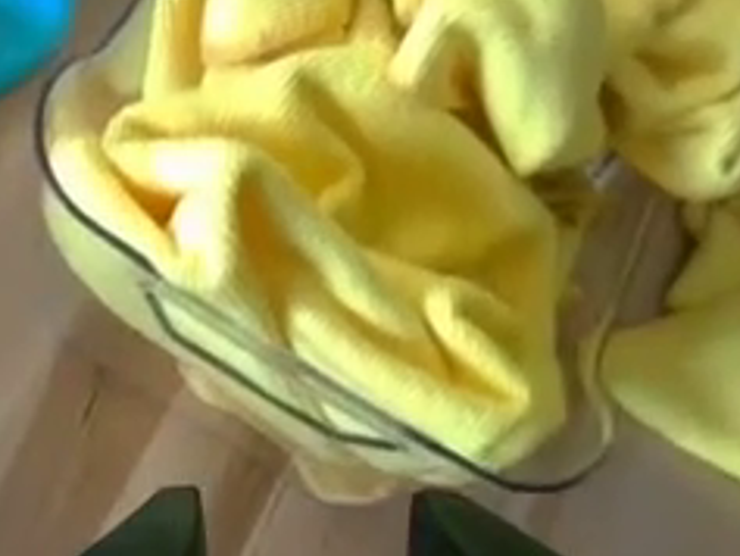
the point at (x=647, y=317) distance from viewpoint	42.7 centimeters
the point at (x=551, y=320) distance from viewpoint	30.3 centimeters
the point at (x=476, y=92) distance from viewpoint	27.9 centimeters
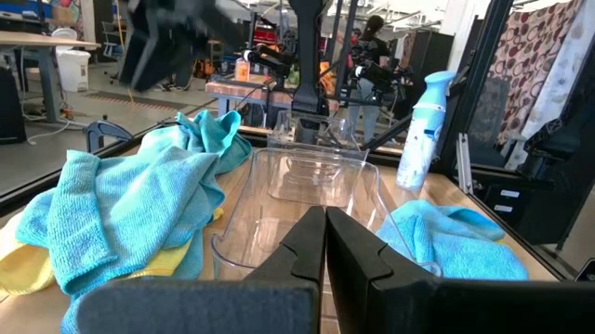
the point at (x=517, y=142) distance from viewpoint	243.9 centimeters
the point at (x=401, y=150) distance from viewpoint	84.5 centimeters
the point at (x=100, y=62) distance from viewpoint	469.0 centimeters
